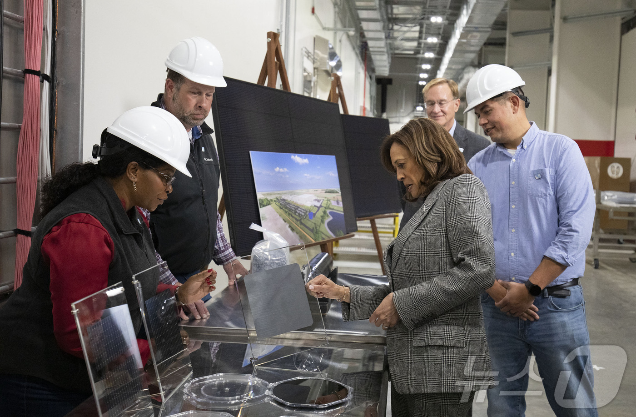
Measure how far the red shirt sleeve at pixel (x=75, y=270) and the aerial landscape photo at pixel (x=298, y=195) are from each other. No need to be exact. Reply in plain English. -> distance from the red shirt sleeve at pixel (x=75, y=270) to the aerial landscape photo at pixel (x=298, y=195) is roughly 1.8 meters
camera distance: the point at (x=255, y=168) less than the white hard hat at pixel (x=154, y=135)? -> No
The red shirt sleeve at pixel (x=75, y=270) — depth? No need to be exact. Reply in plain English. -> The distance between the lens and the red shirt sleeve at pixel (x=75, y=270) is 1.8 meters.
Which object has the greater depth, the round glass dish at pixel (x=310, y=392) or the aerial landscape photo at pixel (x=298, y=195)? Reply in plain English. -> Looking at the round glass dish at pixel (x=310, y=392) and the aerial landscape photo at pixel (x=298, y=195), the one further back is the aerial landscape photo.
distance from camera to the clear acrylic stand at pixel (x=163, y=340)? No need to be exact. Reply in plain English. -> In camera coordinates, the clear acrylic stand at pixel (x=163, y=340) has a depth of 1.9 meters.
how about the point at (x=534, y=330), is it farther than 6 meters from the camera -> No
I'd like the distance from the camera to the point at (x=33, y=7). No need to be exact. Reply in plain English. -> The image puts the point at (x=33, y=7) at a depth of 2.5 meters.
